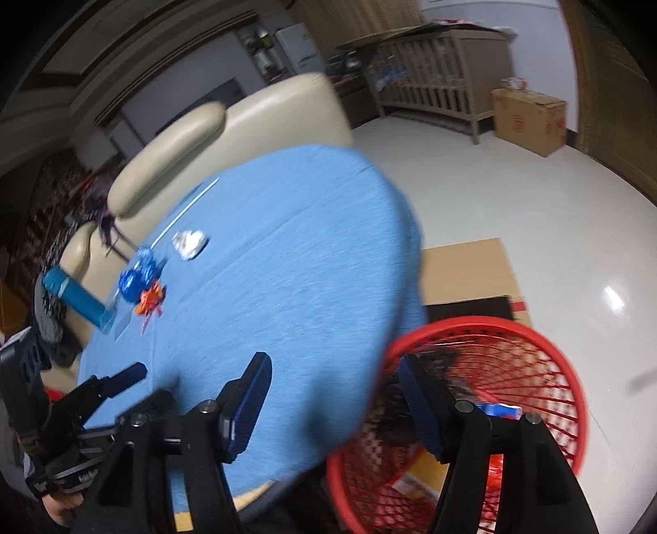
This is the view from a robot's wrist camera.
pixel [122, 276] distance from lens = 40 centimeters
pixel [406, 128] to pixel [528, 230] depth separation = 94 centimeters
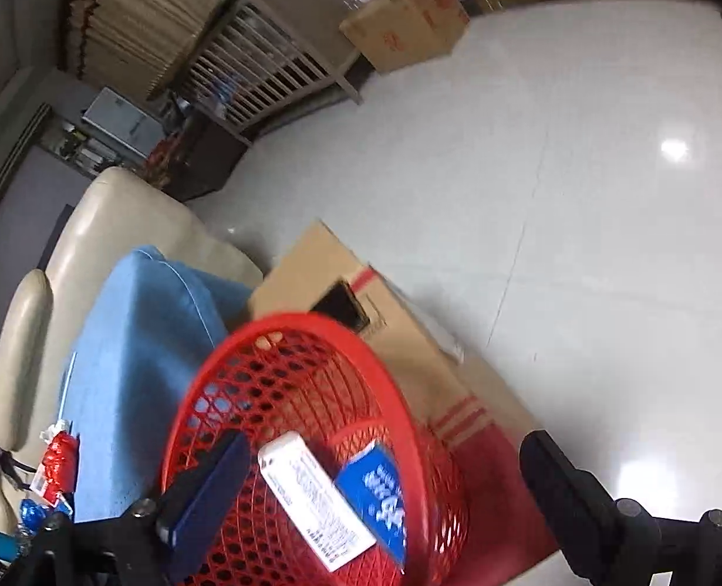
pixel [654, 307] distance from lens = 51 centimeters
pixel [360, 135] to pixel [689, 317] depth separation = 102 centimeters
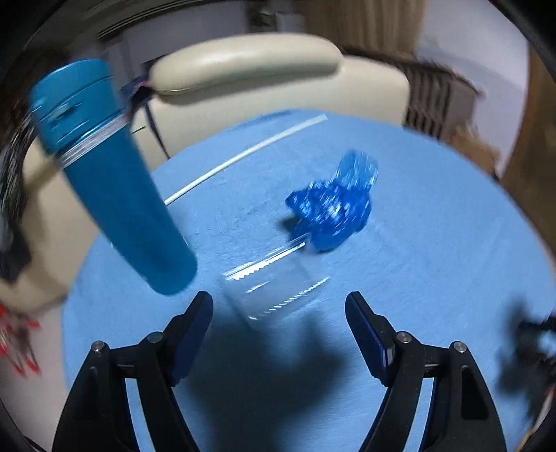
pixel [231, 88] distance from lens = 41 centimeters
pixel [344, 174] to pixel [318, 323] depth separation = 6 centimeters
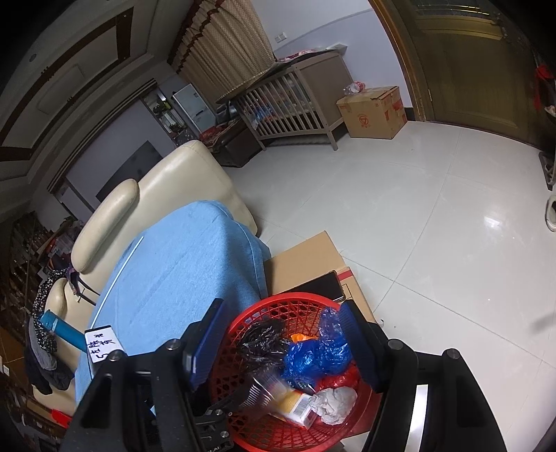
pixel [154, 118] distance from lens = 326 centimeters
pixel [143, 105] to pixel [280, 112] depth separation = 123 centimeters
